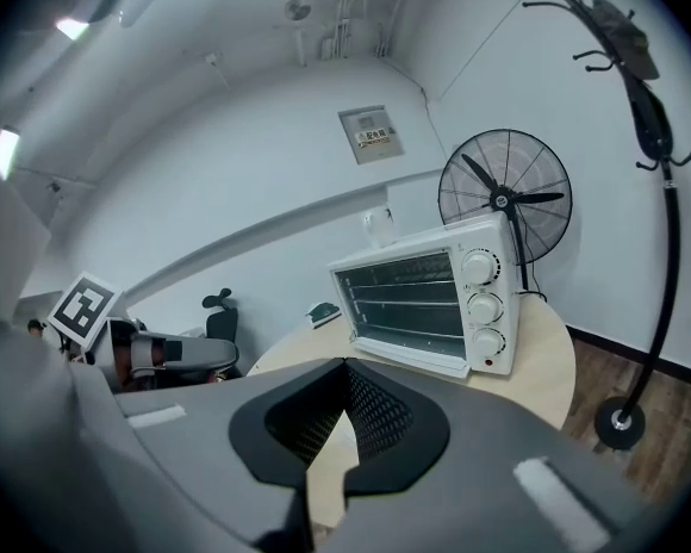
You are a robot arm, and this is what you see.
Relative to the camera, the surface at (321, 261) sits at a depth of 5 ft.
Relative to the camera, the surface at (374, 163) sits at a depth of 4 ft.
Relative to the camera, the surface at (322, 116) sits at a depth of 4 ft.
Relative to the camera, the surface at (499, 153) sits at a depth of 2 ft.
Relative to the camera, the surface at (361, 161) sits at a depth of 4 ft.
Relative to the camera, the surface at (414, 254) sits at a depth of 1 ft.
